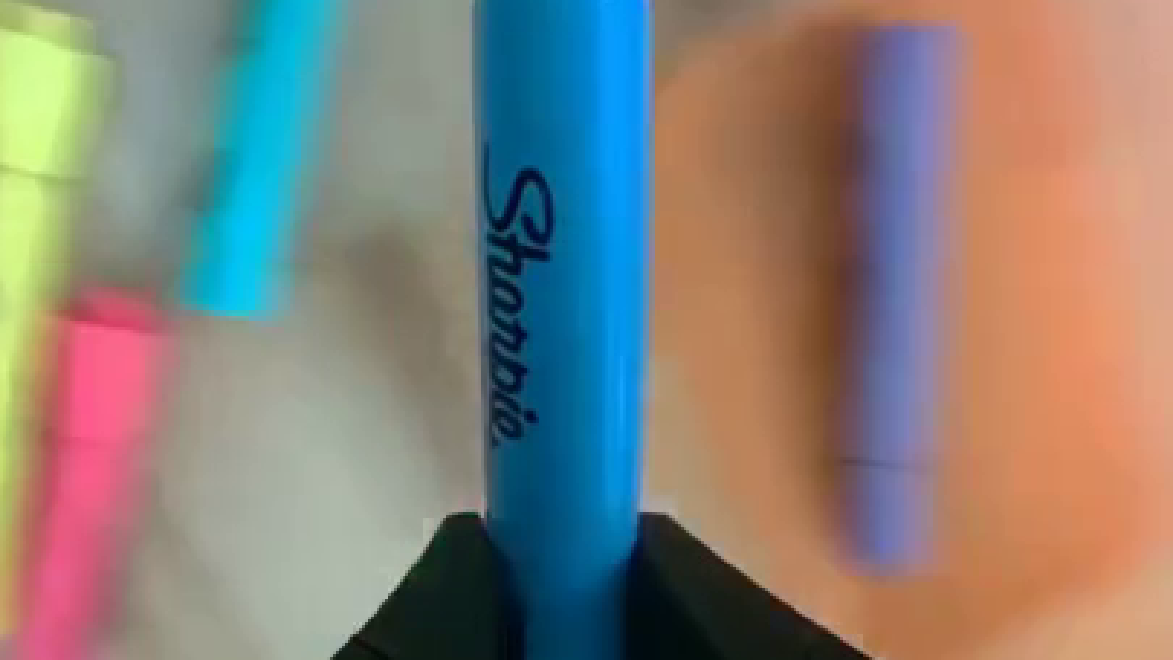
- how long the purple marker at x=896, y=299 is?
- around 12.6 cm
- Which one is deeper in the image, the blue marker at x=554, y=270 or the purple marker at x=896, y=299?
- the purple marker
